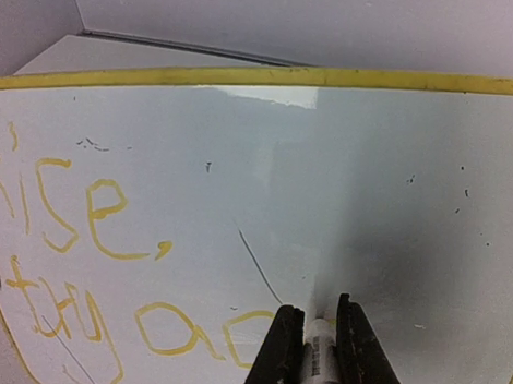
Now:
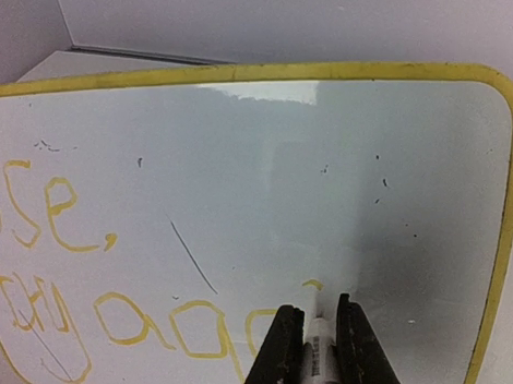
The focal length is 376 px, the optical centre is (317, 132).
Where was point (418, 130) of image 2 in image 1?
[501, 143]
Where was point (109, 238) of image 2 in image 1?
[163, 246]
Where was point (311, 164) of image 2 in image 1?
[397, 174]
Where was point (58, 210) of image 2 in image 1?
[102, 214]
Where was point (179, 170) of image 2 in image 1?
[253, 177]
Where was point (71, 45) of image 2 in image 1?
[82, 29]
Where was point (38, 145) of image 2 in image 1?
[82, 143]
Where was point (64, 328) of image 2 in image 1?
[96, 337]
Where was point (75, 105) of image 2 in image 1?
[131, 101]
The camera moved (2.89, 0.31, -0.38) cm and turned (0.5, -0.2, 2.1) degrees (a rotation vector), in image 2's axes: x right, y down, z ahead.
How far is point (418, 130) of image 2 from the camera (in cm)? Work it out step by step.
Match in image 1: (501, 143)
Lens distortion: too large to triangulate
Depth by eye ≈ 11.8 cm
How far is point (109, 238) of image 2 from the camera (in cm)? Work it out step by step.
Match in image 1: (163, 246)
Lens distortion: too large to triangulate
Depth by eye ≈ 13.7 cm
